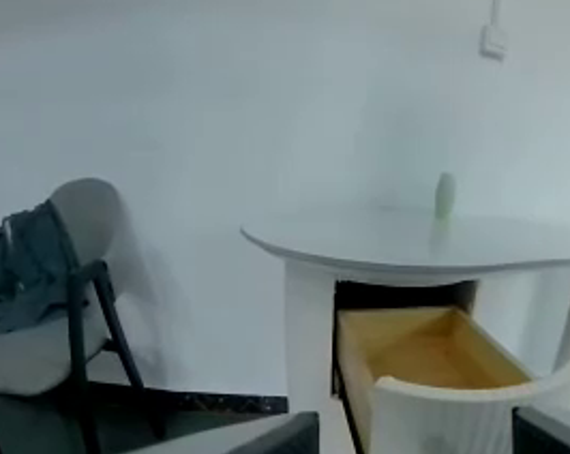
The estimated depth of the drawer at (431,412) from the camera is 8.0in.
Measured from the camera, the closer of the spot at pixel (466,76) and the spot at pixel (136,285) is the spot at pixel (466,76).
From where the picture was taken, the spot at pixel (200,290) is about 40.9in away.
